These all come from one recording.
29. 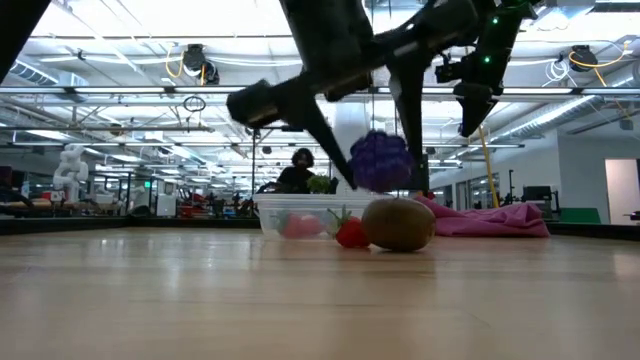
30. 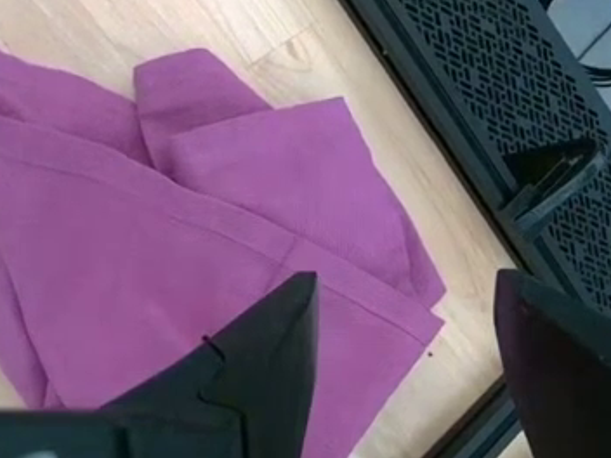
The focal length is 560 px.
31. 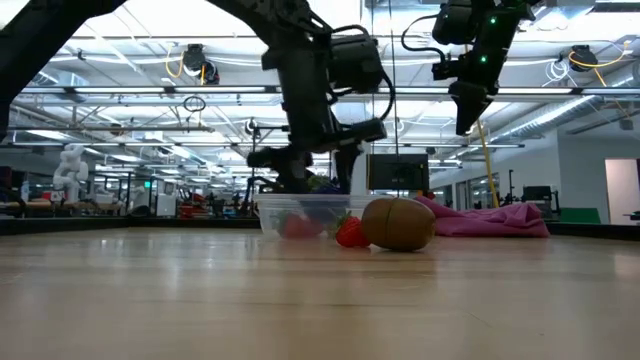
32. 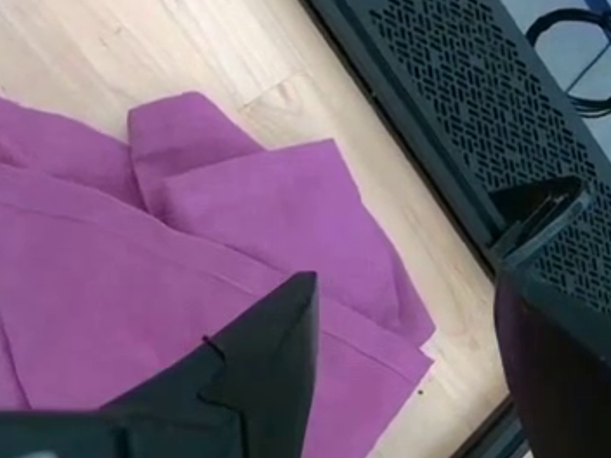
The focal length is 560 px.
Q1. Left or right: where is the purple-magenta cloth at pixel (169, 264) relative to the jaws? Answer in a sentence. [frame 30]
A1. For the purple-magenta cloth at pixel (169, 264), it's left.

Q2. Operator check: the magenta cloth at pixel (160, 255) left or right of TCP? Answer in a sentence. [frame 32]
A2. For the magenta cloth at pixel (160, 255), it's left.

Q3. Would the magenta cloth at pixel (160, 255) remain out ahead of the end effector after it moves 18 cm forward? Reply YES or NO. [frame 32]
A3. NO

